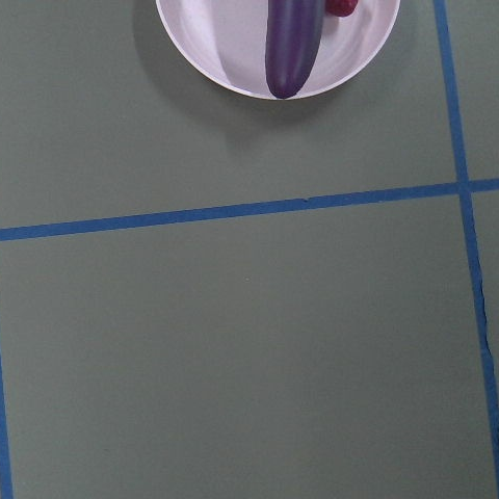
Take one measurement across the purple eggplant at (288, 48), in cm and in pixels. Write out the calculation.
Actual span ≈ 3.8 cm
Opposite edges: (267, 47), (318, 50)
Span in the image = √((318 − 267)² + (50 − 47)²) = 51 px
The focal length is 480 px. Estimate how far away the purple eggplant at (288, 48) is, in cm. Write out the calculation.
Depth = focal length × actual span / span in the image = 480 × 3.8 / 51 = 35.8 cm
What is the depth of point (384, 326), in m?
0.402
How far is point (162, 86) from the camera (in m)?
0.407
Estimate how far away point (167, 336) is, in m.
0.400
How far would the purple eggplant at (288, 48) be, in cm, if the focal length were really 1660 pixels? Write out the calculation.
Depth = focal length × actual span / span in the image = 1660 × 3.8 / 51 = 123.7 cm
